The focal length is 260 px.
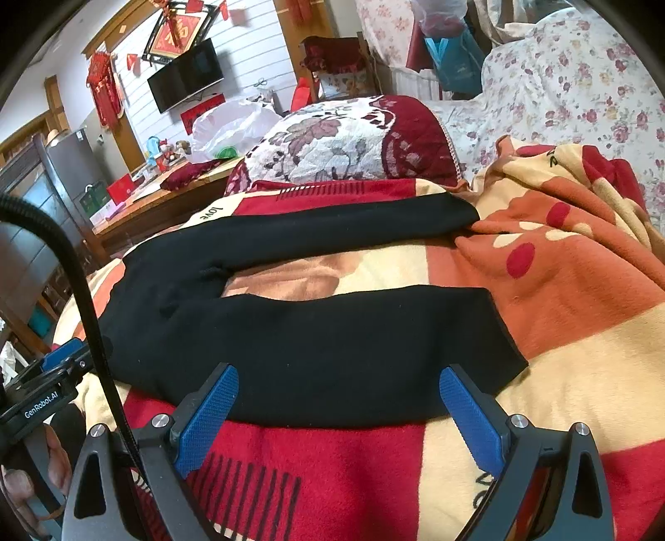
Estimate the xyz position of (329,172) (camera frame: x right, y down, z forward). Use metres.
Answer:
(-0.009, -0.238, 0.457)

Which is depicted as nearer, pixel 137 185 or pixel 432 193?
pixel 432 193

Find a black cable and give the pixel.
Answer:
(96, 333)

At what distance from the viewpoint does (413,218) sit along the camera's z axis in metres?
0.29

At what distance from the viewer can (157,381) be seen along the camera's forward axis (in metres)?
0.18

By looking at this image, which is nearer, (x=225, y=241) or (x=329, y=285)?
(x=329, y=285)

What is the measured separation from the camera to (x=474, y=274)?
0.767 feet

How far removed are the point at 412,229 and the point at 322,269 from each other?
0.11 m

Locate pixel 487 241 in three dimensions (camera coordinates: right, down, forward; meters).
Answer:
(0.155, -0.055, 0.222)

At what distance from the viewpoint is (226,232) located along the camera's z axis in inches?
12.53

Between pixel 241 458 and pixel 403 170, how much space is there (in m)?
0.48

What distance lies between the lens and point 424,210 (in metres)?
0.29

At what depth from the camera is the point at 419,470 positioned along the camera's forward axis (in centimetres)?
13.5

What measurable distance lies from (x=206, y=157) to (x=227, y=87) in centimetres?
144.3

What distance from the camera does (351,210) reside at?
1.078 feet

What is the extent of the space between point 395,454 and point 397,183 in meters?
0.37

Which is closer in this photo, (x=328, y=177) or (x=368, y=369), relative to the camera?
(x=368, y=369)

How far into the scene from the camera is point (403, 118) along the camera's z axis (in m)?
0.43
